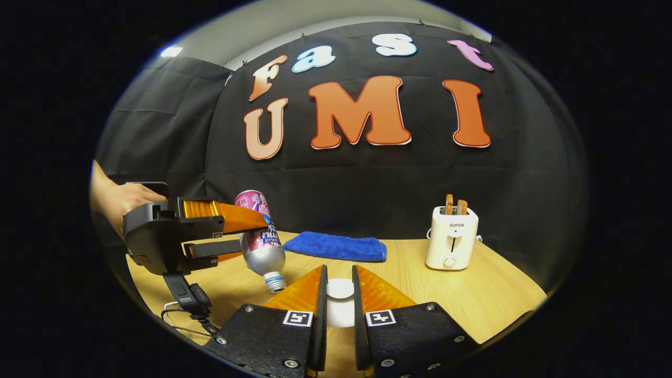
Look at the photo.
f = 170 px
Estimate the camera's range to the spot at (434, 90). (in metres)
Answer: Looks like 0.392 m.
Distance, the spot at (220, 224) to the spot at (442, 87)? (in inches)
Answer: My estimate is 27.9 in.
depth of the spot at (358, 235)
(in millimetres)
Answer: Roughly 605 mm from the viewpoint.
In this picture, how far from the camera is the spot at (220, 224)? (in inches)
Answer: Approximately 6.6 in.
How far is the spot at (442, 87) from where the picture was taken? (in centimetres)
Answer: The spot at (442, 87) sits about 37.7 cm away.
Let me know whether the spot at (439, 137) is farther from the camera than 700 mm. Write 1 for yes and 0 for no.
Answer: 0
